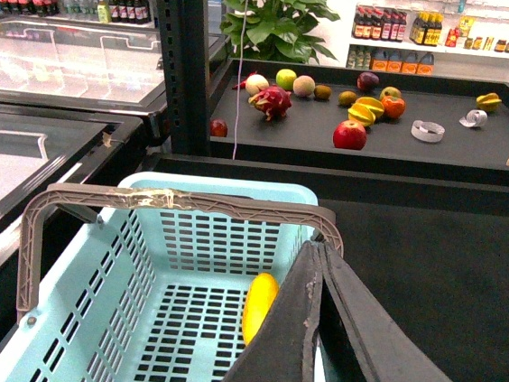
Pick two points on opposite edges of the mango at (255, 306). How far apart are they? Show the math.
Physical size ≈ 9.8 cm
Edges: (242, 333), (271, 275)
Size in the image = √((271 − 242)² + (333 − 275)²) = 65 px
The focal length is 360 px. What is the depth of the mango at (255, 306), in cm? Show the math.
Distance = focal length × physical size / size in the image = 360 × 9.8 / 65 = 54.3 cm
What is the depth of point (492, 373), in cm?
53.2
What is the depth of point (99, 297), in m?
0.428
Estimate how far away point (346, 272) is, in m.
0.082
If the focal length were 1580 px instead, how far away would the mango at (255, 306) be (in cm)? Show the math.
Distance = focal length × physical size / size in the image = 1580 × 9.8 / 65 = 238.2 cm
